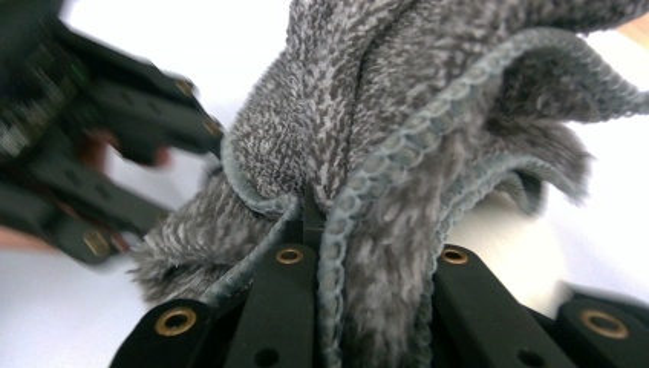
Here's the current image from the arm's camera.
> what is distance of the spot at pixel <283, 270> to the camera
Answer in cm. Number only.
7.2
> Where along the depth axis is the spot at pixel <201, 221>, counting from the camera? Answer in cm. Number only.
12.1
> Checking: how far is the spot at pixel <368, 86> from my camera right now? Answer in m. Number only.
0.078
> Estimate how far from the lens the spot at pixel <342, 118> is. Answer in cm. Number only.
7.9
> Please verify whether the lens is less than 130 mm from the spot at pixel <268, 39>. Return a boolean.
false
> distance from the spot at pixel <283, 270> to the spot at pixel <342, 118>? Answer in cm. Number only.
3.7
